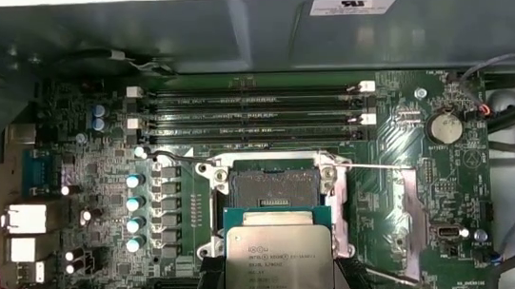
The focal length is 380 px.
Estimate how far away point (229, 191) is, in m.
0.247
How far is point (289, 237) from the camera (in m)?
0.144
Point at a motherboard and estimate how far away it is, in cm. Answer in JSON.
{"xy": [140, 161], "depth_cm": 25.2}
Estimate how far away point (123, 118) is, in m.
0.253
